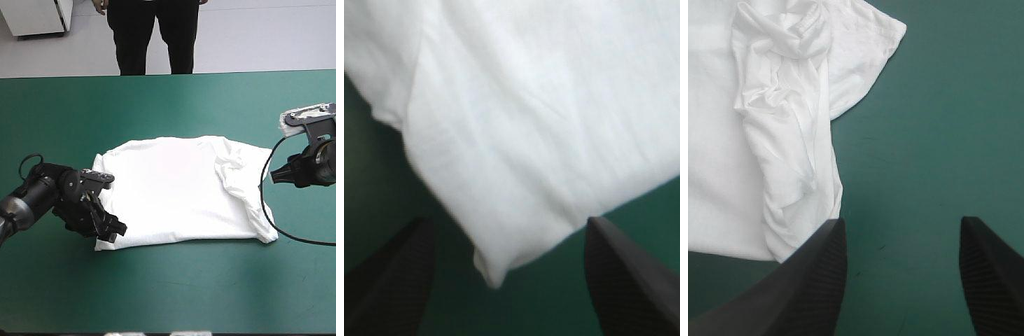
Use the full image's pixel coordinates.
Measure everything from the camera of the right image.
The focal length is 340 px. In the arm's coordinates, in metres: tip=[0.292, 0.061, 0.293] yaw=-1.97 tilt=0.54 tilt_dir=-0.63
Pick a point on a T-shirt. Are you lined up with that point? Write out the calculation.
T-shirt: pixel (714, 161)
Spot straight below the gripper: (866, 219)
Gap right in the image ≈ -0.136 m
Gap up in the image ≈ 0.049 m
Image right, in the arm's axes = (cos(yaw), sin(yaw)) = (cos(-1.97), sin(-1.97)) = (-0.389, -0.921)
Image up, in the arm's axes = (-sin(yaw), cos(yaw)) = (0.921, -0.389)
Move = gap right × image right + gap up × image up = -0.136 × (-0.389, -0.921) + 0.049 × (0.921, -0.389) = (0.098, 0.106) m
Goal = tip + move = (0.292, 0.061) + (0.098, 0.106) = (0.390, 0.167) m
Length of the move = √(0.098² + 0.106²) = 0.144 m
Lined up (within 0.02 m)? 0.144 ≥ 0.02, so no
